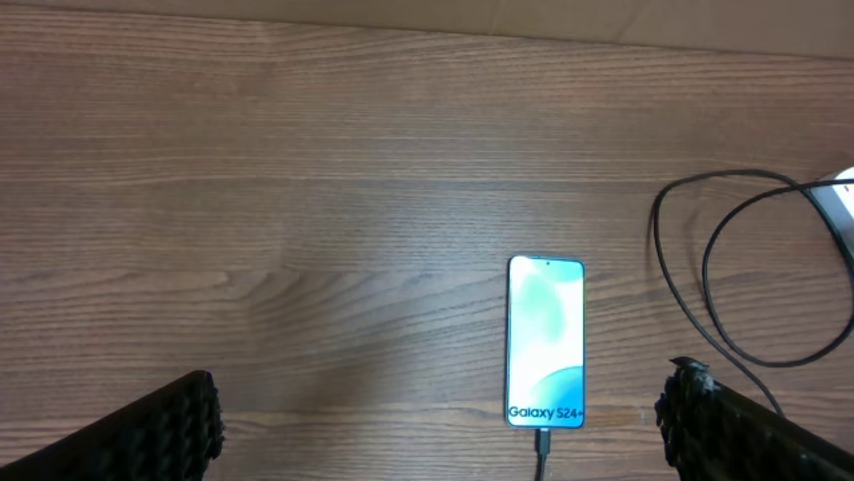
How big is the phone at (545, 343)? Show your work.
True span ≈ 15.6 cm
Opposite edges: (545, 258), (545, 426)
Span in the image = 426 − 258 = 168 px
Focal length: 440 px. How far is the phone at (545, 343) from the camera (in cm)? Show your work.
Distance from the camera = focal length × true span ÷ span in the image = 440 × 15.6 ÷ 168 = 40.9 cm
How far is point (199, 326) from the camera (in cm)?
38.4
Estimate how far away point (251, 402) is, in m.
0.38
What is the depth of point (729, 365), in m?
0.44
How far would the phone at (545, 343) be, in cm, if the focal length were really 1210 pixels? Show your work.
Distance from the camera = focal length × true span ÷ span in the image = 1210 × 15.6 ÷ 168 = 112.4 cm
